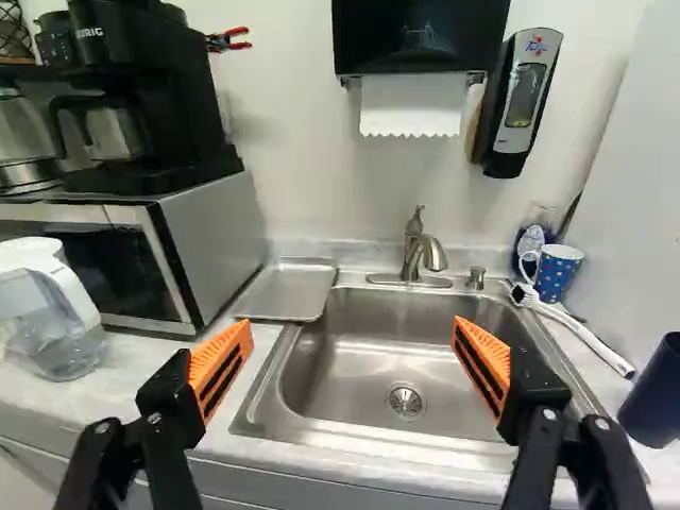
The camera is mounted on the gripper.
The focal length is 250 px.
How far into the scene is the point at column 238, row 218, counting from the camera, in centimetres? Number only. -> 68
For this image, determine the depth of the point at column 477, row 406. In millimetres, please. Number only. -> 639
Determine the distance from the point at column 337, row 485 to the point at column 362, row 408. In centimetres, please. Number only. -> 28
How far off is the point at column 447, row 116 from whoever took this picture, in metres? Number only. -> 0.50
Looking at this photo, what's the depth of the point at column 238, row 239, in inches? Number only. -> 27
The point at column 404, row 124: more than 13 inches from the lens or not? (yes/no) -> yes
